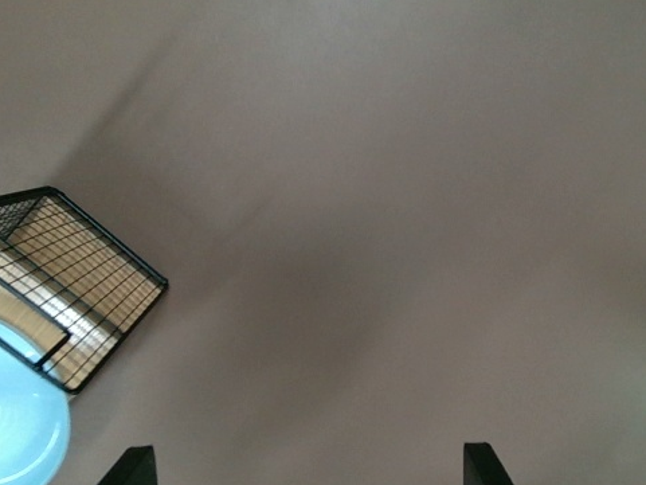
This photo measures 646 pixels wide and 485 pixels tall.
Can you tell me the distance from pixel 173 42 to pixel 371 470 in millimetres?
536

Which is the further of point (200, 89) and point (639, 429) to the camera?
point (639, 429)

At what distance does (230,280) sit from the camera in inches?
22.65

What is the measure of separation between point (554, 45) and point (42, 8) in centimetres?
50.5

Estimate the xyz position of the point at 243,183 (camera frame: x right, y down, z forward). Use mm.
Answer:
(-83, -62, 553)

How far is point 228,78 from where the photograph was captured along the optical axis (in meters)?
0.529

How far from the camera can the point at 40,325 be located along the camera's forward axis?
41.2 centimetres

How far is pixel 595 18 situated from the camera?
527 mm

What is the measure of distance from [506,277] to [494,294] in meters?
0.024

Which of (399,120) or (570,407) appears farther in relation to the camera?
(570,407)

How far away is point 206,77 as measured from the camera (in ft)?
1.732

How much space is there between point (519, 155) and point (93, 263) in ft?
1.513

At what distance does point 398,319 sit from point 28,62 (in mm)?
461

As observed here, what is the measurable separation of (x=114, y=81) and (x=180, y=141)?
8.4 centimetres

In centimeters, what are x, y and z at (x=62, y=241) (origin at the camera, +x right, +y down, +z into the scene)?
(-25.9, -0.1, 52.6)

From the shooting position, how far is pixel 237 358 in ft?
1.955

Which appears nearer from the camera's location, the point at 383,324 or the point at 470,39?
the point at 470,39

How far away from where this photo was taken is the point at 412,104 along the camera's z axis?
54.0 cm

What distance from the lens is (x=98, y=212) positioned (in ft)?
1.816

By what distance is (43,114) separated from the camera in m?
0.530

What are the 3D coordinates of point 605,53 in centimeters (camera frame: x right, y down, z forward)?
(29.5, -19.8, 53.5)
